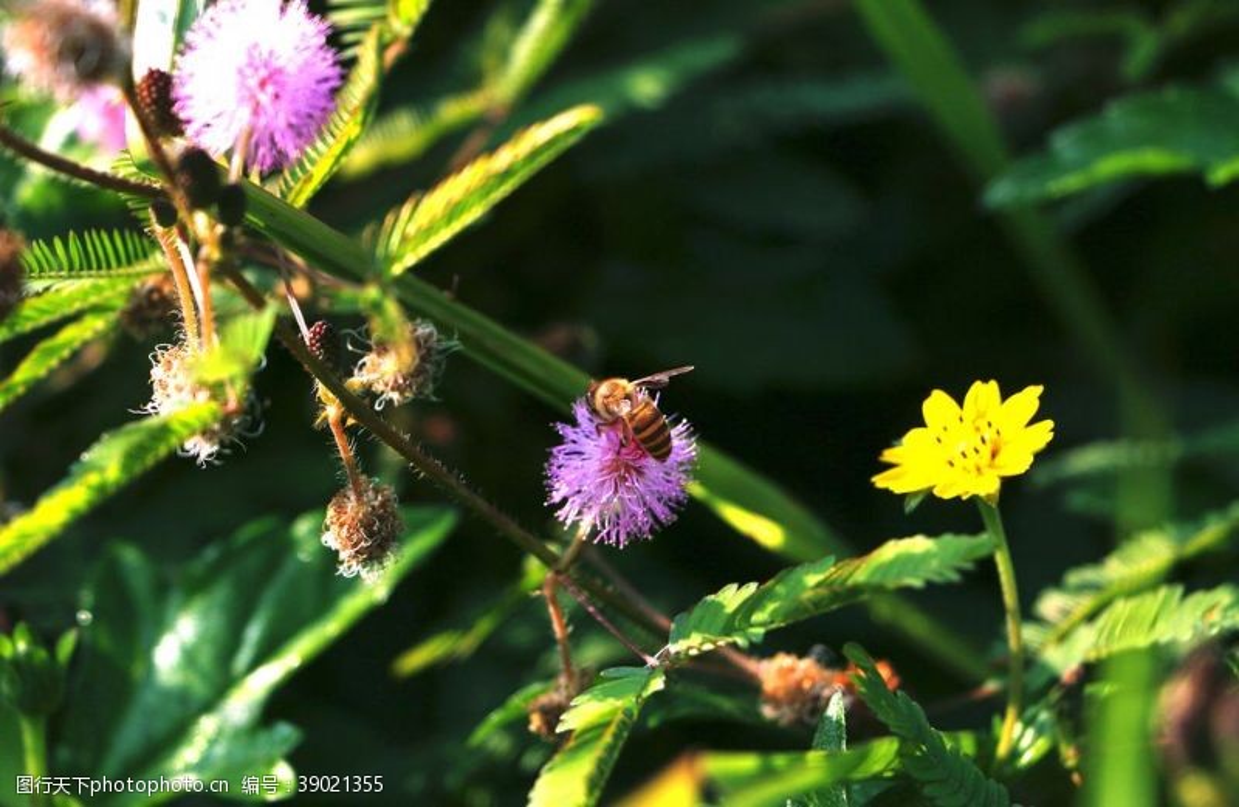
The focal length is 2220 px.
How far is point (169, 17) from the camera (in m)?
0.276
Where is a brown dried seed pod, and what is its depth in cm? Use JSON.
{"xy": [363, 528], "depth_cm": 26.0}
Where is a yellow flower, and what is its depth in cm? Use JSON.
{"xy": [967, 443], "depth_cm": 27.0}
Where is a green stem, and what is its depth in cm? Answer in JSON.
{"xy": [1012, 628], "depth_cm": 27.7}
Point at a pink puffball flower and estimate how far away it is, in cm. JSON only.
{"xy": [617, 479], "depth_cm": 27.0}
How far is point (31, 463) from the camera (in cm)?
38.1
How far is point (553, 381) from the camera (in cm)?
29.0
